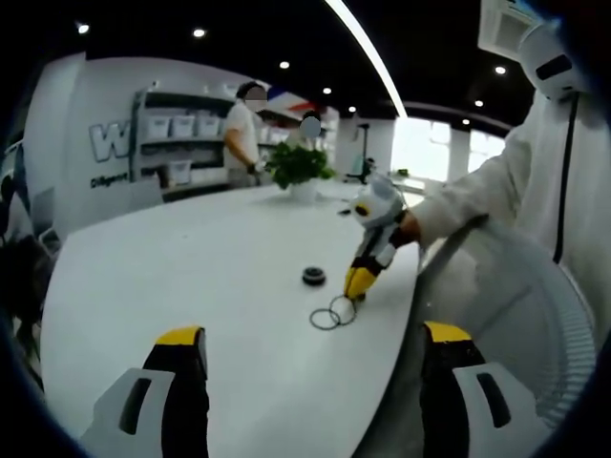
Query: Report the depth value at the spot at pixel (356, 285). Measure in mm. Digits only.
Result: 279
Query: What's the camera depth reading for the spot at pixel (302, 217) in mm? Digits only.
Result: 771
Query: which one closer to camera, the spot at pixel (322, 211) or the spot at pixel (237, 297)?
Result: spot at pixel (237, 297)
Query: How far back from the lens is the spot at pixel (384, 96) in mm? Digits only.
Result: 3818
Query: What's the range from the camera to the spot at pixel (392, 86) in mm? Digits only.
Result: 2654
